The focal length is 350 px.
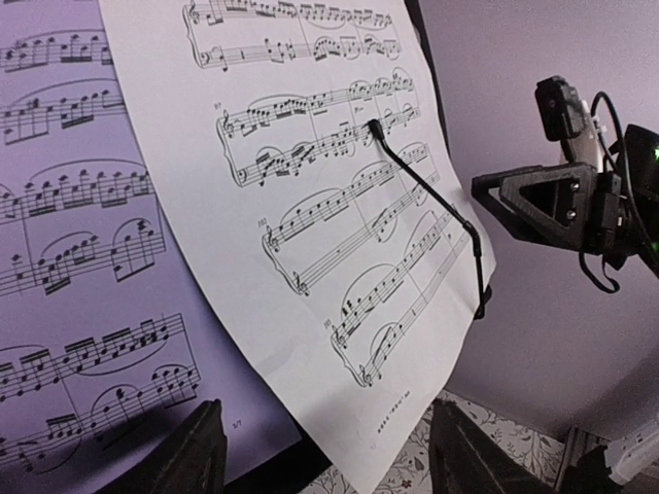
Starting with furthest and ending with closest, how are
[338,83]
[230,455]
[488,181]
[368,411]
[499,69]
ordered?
[499,69]
[488,181]
[338,83]
[368,411]
[230,455]

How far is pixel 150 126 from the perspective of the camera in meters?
0.098

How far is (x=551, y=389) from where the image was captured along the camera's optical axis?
588mm

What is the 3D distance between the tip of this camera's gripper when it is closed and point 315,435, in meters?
0.032

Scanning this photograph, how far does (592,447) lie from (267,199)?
0.839m

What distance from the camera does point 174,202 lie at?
4.12 inches

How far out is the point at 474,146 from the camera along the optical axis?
61.2cm

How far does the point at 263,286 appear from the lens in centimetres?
12.5

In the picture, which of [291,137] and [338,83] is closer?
[291,137]

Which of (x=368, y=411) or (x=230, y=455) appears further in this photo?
(x=368, y=411)

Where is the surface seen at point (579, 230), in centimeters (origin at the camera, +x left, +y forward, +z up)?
(-18.4, 21.0, 0.9)

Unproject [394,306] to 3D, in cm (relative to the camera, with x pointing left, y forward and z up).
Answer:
(-3.3, 16.5, -3.1)

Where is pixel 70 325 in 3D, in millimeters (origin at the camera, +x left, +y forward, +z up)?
(72, 79, -23)

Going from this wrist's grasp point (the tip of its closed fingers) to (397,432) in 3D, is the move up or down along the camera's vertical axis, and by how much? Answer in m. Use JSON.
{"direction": "down", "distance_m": 0.033}

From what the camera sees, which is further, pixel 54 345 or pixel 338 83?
pixel 338 83

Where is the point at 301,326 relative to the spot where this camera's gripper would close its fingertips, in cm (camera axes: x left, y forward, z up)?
(1.0, 3.8, 2.0)

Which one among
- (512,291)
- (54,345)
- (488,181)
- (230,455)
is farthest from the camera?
(512,291)

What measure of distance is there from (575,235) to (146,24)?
0.277 m

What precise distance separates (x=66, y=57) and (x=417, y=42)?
22.4cm

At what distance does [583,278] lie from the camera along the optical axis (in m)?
0.514

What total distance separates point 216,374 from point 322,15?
0.171m

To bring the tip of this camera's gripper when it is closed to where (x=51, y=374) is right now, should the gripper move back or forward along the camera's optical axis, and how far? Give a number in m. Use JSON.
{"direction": "back", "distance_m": 0.021}

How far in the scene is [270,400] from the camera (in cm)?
12.4

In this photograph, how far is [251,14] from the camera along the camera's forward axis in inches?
4.85

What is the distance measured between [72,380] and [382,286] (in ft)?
0.436

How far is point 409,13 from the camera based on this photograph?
21.8 centimetres

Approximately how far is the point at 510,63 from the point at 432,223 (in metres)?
0.520
